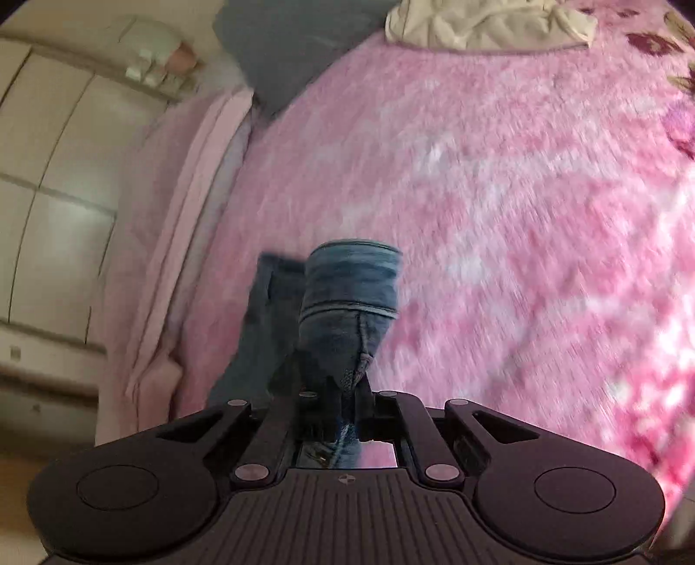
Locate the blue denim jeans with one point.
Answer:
[347,304]

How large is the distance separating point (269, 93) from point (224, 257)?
1.254ft

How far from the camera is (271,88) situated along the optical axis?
58.6 cm

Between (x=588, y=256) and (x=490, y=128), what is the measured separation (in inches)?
6.55

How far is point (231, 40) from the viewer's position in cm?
53.4

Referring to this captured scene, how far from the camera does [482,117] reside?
278mm

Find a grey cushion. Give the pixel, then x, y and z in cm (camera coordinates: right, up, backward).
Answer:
(286,47), at (-12.6, 51.5, -49.8)

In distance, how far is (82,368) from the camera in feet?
5.258

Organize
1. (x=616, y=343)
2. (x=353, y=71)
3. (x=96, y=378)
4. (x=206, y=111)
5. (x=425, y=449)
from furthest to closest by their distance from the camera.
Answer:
(x=96, y=378), (x=206, y=111), (x=353, y=71), (x=616, y=343), (x=425, y=449)

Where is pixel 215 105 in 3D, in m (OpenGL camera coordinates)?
(-0.304, 0.449, -0.596)

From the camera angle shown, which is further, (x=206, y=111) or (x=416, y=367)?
(x=206, y=111)

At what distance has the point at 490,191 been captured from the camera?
0.852 feet

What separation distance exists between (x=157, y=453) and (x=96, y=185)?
2212 mm

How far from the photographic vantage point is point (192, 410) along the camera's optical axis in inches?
24.21

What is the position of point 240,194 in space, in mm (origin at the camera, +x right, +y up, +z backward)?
(-241, 240, -668)

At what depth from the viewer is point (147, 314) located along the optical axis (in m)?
0.638

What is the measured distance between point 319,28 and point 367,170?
14.23 inches

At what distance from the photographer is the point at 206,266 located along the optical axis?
707 millimetres

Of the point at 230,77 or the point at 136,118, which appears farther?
the point at 136,118
